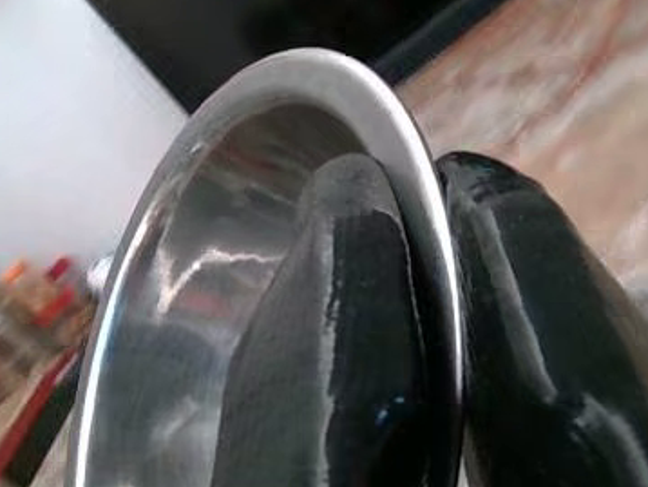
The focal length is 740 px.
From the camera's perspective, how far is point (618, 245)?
13.33 inches

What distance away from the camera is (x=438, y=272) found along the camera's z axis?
75 millimetres

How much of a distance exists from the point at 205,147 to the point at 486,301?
0.344 ft

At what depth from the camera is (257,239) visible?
16.8cm

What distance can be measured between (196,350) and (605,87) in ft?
1.34

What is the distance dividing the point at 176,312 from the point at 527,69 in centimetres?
53.3

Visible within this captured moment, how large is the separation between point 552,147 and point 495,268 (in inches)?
17.19

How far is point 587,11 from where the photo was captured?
64.6 cm

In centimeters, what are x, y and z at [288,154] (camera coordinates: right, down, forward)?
(-0.7, -1.7, 14.6)

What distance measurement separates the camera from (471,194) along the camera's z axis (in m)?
0.08

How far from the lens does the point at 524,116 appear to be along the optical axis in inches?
21.95

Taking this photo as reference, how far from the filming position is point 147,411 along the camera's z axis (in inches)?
6.96

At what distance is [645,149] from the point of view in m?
0.39

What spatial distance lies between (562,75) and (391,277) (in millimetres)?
550

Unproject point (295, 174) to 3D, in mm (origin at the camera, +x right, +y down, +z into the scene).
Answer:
(-5, -14, 149)

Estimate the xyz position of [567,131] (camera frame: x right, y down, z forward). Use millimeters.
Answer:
(162, -74, 483)

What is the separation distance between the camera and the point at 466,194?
80mm
